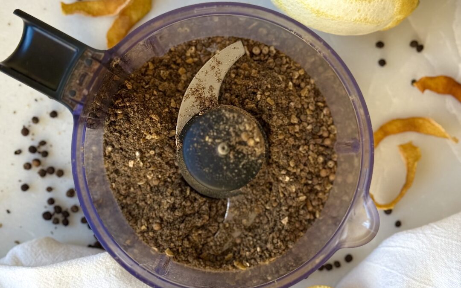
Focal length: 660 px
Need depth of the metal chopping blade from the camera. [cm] Approx. 30.5cm
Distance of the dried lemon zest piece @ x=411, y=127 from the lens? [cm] Approx. 33.5cm
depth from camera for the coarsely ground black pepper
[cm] Approx. 31.4cm
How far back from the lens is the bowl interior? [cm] Approx. 31.1cm
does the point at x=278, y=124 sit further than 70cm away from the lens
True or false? False
